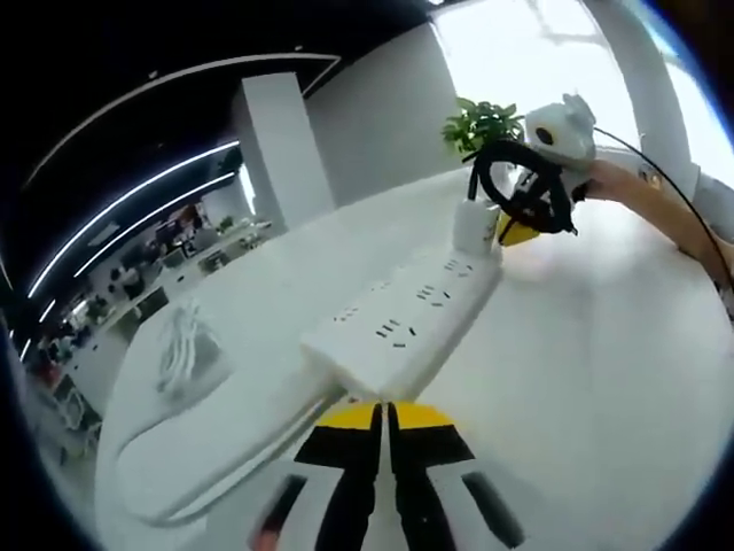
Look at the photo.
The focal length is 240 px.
Say which is nearer to the lens: the spot at pixel x=477, y=274 or the spot at pixel x=354, y=431.
Answer: The spot at pixel x=354, y=431
Does the spot at pixel x=298, y=203 appear closer to the camera than the spot at pixel x=282, y=350 in this picture? Return a boolean.
Answer: False
Say the depth of the spot at pixel x=263, y=397. Measure in cm.
Answer: 16.5cm
Estimate how far from the lens the spot at pixel x=444, y=160 is. Measure in cm.
Answer: 225.3cm
Camera distance of the spot at pixel x=266, y=364, in cm?
Answer: 20.2cm
In the actual world, the spot at pixel x=282, y=350 is how far from the spot at pixel x=444, y=160, in cm?
Answer: 262.0cm
What is the distance between the spot at pixel x=263, y=397 and the spot at pixel x=354, y=431, measured point to point, in cm?
Answer: 12.3cm
